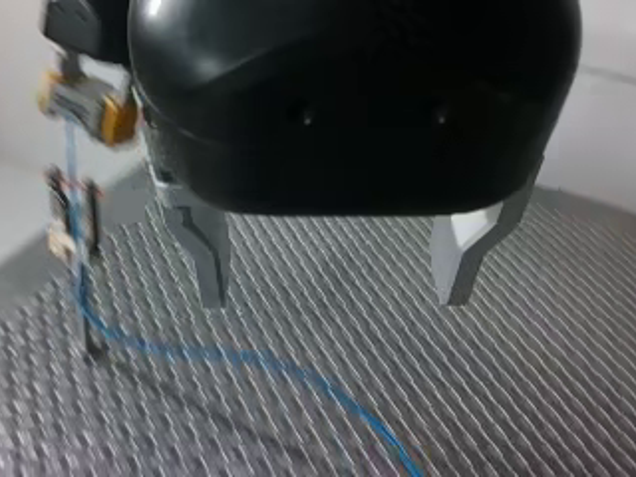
Which is further off, the point at x=60, y=84 or the point at x=42, y=50? Use a full sentence.
Answer: Given the point at x=60, y=84 and the point at x=42, y=50, the farther one from the lens is the point at x=42, y=50.
Which is further off, the point at x=267, y=263 or the point at x=301, y=398? Use a full sentence.
Answer: Given the point at x=267, y=263 and the point at x=301, y=398, the farther one from the lens is the point at x=267, y=263.
Which is further off, the point at x=426, y=318 or the point at x=533, y=237? Use a full sentence.
Answer: Given the point at x=426, y=318 and the point at x=533, y=237, the farther one from the lens is the point at x=533, y=237.
The point at x=464, y=386 — depth? Answer in inches. Use a full sentence.
Answer: The range from the camera to the point at x=464, y=386 is 20.1in.
How much is the distance from the point at x=60, y=84 to the point at x=267, y=263? Answer in inches. Use a full sentence.
Answer: The straight-line distance between the point at x=60, y=84 and the point at x=267, y=263 is 10.5in.
Estimate the distance that separates the point at x=42, y=50 and the point at x=464, y=386. Answer in inches. Use a full sentence.
Answer: The Euclidean distance from the point at x=42, y=50 to the point at x=464, y=386 measures 58.6in.
